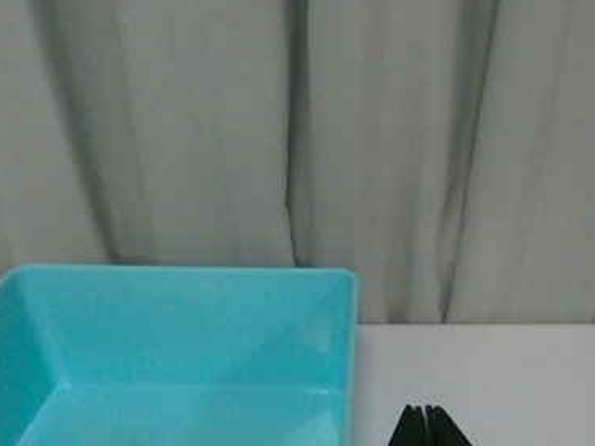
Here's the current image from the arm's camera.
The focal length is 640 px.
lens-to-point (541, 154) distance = 442 mm
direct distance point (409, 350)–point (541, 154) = 186 mm
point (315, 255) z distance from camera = 510 mm
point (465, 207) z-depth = 474 mm
